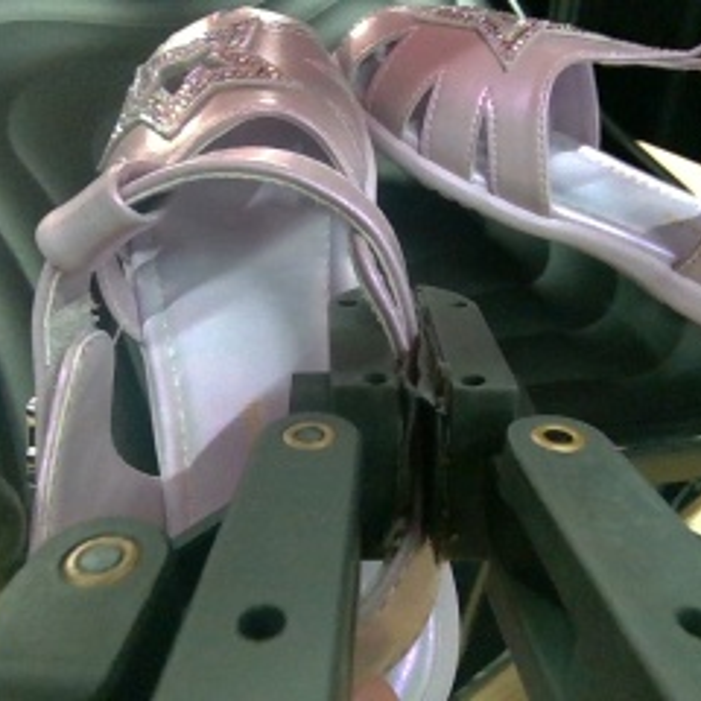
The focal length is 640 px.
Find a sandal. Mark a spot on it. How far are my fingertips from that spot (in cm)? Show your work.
Where the fingertips would meet: pixel (383, 322), depth ≈ 10.8 cm
Sandal: pixel (226, 226), depth ≈ 13.1 cm
Forward = object depth - fingertip depth = 13.1 - 10.8 = 2.3 cm
Right of the fingertips ≈ -3.1 cm
Down from the fingertips ≈ -2.1 cm
Total distance = sqrt(forward^2 + right^2 + down^2) = sqrt(2.3^2 + (-3.1)^2 + (-2.1)^2) = 4.4 cm
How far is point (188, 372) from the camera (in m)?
0.135
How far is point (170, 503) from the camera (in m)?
0.124
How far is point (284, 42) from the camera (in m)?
0.144
